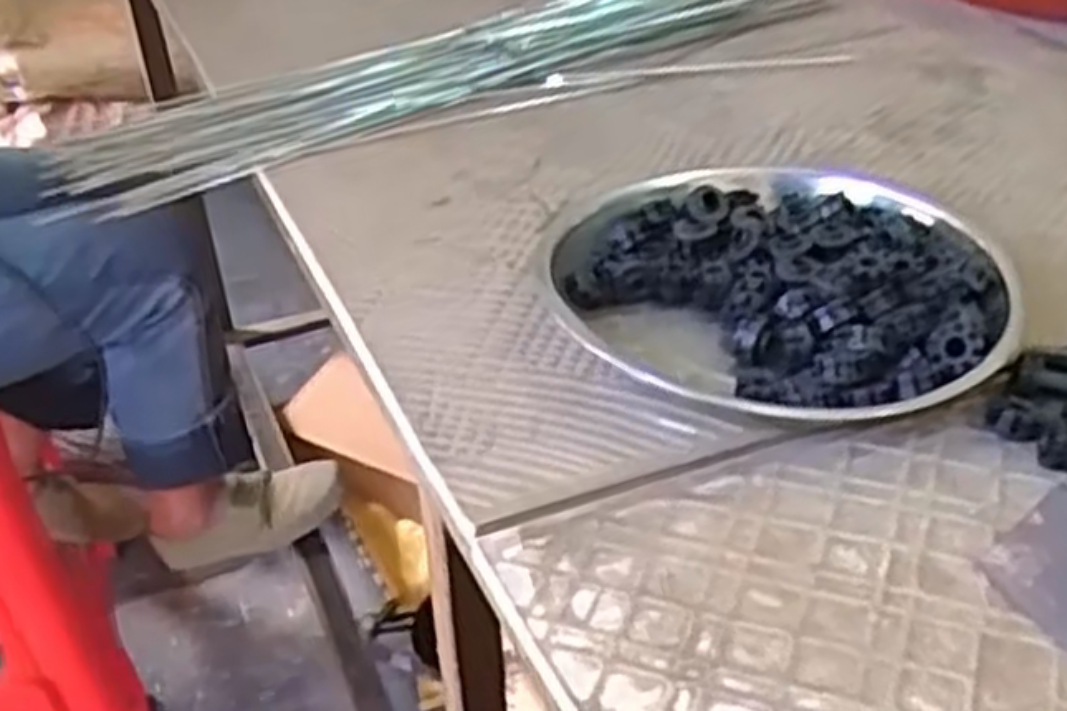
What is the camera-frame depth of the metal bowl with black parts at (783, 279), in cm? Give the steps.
Edge pixels: (547, 294), (1022, 294)
Physical span parallel to the image plane ≈ 19.6 cm
Apparent span = 1022 - 547 = 475 px
Focal length ≈ 1200 px
Depth = focal length × physical span / apparent span = 1200 × 19.6 / 475 = 49.5 cm
